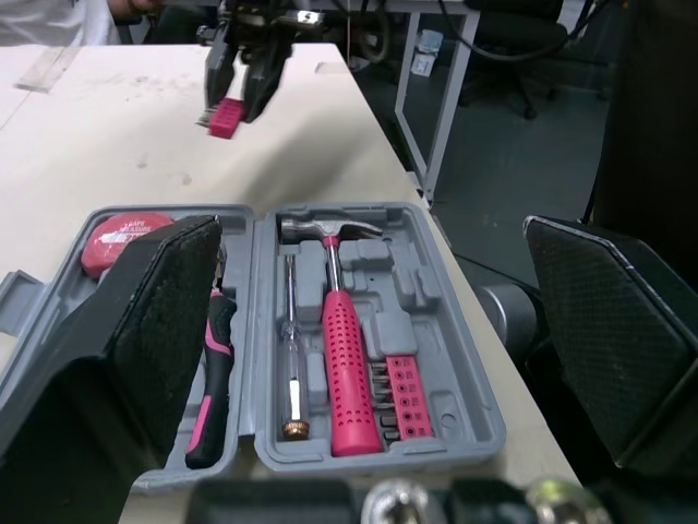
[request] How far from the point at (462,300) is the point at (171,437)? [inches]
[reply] 9.6 in
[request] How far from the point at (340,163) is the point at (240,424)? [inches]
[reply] 11.7 in
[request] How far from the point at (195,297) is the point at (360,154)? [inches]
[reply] 15.5 in
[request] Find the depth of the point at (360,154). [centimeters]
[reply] 45.3 cm
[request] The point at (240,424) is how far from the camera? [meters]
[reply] 0.203 m
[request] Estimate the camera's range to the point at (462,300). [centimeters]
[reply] 29.1 cm
